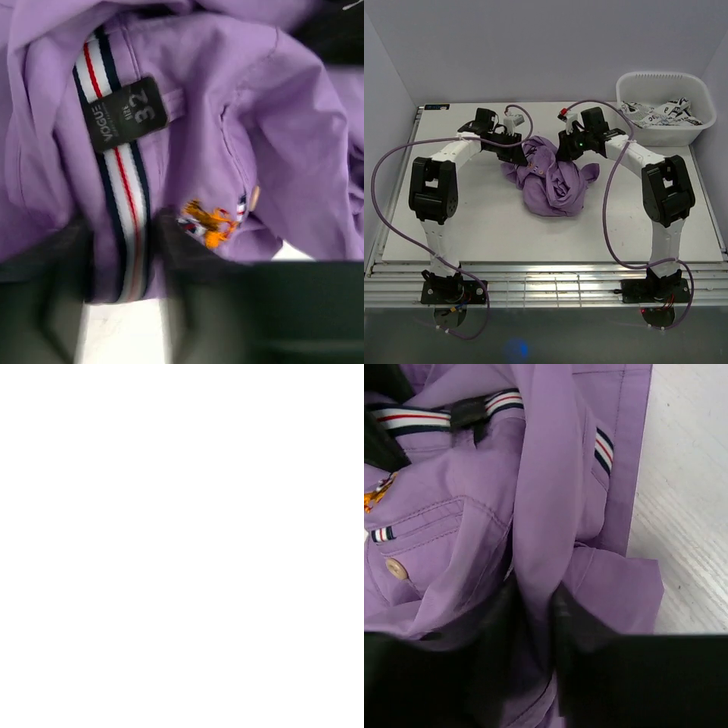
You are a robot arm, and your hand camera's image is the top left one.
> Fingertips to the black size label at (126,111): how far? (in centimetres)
5.0
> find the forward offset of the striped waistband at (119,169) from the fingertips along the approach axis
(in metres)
0.006
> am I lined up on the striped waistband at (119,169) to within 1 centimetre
Nope.
